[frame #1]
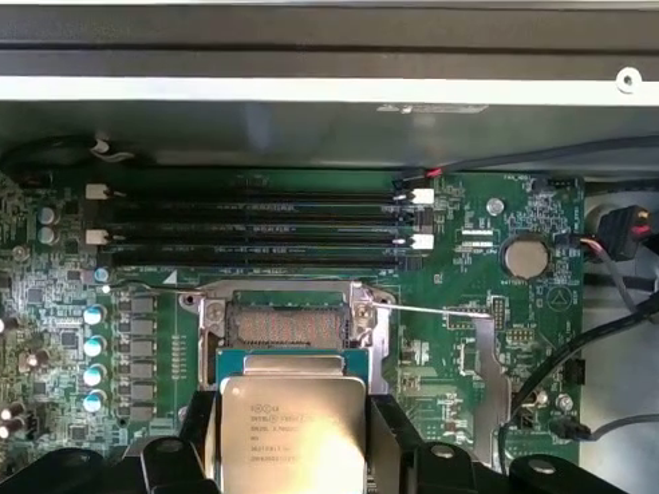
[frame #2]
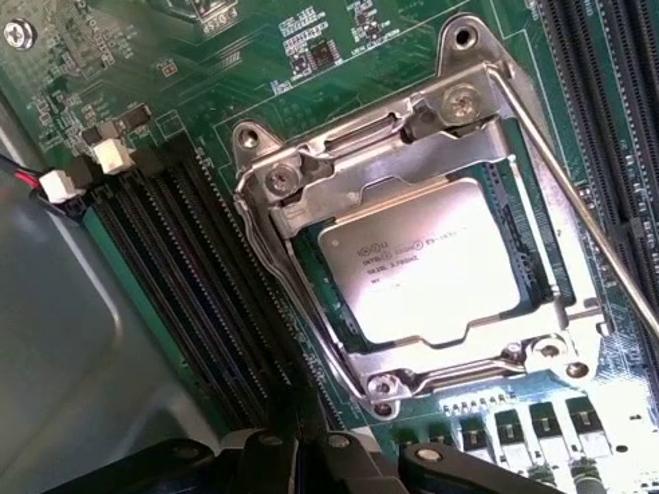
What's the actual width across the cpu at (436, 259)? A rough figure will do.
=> Close to 43 millimetres.
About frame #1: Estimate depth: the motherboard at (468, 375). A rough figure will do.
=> Approximately 257 millimetres.
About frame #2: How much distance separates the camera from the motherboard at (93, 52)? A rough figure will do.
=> It's roughly 143 millimetres from the lens.
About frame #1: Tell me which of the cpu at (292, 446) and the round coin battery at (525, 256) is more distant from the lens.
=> The round coin battery, it's more distant.
